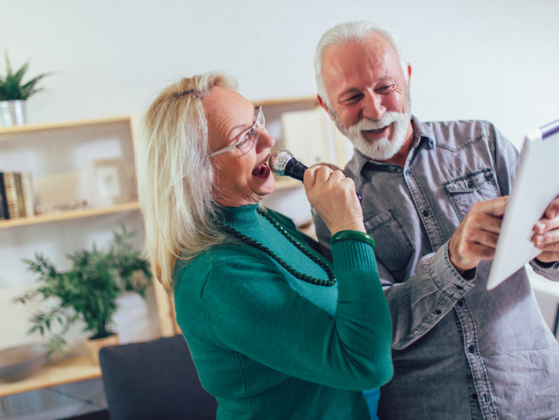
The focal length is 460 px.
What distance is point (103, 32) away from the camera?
2704 millimetres

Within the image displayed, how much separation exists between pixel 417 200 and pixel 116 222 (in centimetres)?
209

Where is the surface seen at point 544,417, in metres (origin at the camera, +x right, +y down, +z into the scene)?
(0.63, 0.49, 1.08)

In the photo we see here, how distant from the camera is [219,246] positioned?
36.4 inches

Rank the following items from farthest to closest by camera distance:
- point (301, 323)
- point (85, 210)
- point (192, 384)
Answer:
1. point (85, 210)
2. point (192, 384)
3. point (301, 323)

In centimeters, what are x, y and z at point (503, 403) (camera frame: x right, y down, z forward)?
(52, 45, 106)

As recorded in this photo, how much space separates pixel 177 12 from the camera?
9.01ft

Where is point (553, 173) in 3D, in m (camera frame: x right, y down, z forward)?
(0.45, -0.06, 0.75)

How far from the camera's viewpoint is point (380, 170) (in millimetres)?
1262

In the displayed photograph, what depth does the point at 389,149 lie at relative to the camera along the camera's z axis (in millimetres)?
1216

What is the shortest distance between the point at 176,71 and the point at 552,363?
95.3 inches

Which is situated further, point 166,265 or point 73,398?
point 73,398

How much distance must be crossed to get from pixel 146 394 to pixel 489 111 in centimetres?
257

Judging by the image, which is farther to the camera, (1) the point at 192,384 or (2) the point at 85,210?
(2) the point at 85,210

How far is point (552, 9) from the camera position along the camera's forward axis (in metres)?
2.92

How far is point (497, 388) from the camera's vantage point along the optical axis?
1058mm

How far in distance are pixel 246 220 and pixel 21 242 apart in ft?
7.29

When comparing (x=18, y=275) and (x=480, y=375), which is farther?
(x=18, y=275)

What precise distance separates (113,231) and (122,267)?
333 millimetres

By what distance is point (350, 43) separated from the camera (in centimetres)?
122

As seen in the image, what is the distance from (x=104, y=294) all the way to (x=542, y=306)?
2.64 m

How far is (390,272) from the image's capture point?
1.19m

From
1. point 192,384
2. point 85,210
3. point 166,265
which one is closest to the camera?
point 166,265
